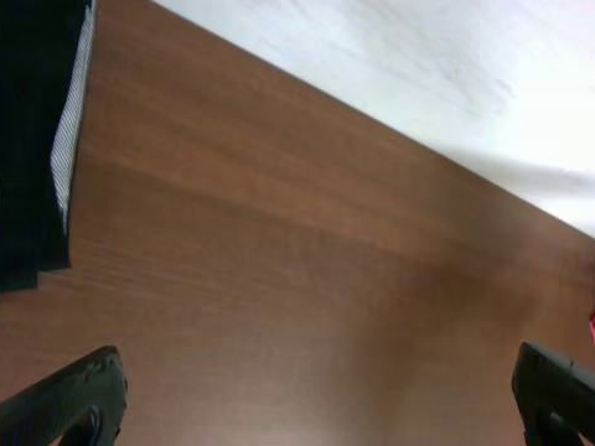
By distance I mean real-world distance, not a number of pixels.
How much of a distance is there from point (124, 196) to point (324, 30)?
0.22 meters

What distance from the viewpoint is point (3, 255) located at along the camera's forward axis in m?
0.25

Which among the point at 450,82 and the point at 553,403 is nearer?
the point at 553,403

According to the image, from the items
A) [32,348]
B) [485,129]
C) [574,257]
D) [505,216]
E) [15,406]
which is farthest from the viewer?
[574,257]

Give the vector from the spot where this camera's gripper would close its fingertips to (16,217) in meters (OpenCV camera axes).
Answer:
(-0.176, -0.037, 0.159)

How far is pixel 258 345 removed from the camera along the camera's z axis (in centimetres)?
37.8

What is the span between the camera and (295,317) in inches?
15.78

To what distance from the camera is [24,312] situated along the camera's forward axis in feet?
0.96

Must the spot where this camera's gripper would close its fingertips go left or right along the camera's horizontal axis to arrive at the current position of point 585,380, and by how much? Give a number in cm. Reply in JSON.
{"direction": "right", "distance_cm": 4.7}

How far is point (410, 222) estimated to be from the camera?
0.50 metres

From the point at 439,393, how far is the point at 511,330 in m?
0.18

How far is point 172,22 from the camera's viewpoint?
370 millimetres

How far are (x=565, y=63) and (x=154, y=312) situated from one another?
1.329 ft

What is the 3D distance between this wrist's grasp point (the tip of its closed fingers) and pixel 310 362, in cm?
32.8

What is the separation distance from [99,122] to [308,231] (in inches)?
8.30

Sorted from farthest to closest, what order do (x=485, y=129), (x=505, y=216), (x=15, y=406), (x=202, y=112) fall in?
(x=505, y=216) → (x=485, y=129) → (x=202, y=112) → (x=15, y=406)

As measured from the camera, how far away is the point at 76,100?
28.1cm

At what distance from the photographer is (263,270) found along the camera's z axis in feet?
1.28

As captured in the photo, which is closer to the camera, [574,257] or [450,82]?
[450,82]

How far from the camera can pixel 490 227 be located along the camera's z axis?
58.4 centimetres

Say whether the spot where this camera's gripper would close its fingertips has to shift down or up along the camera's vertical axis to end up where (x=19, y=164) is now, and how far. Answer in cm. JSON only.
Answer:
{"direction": "up", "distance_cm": 7.0}

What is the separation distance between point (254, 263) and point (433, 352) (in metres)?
0.27

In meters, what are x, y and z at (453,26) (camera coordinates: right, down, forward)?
(0.125, -0.158, 0.314)

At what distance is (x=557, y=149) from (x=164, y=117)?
444mm

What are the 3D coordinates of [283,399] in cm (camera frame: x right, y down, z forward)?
(-1.3, 16.9, 38.5)

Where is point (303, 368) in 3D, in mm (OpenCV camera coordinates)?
(6, 145, 400)

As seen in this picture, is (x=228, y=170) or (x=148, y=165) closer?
(x=148, y=165)
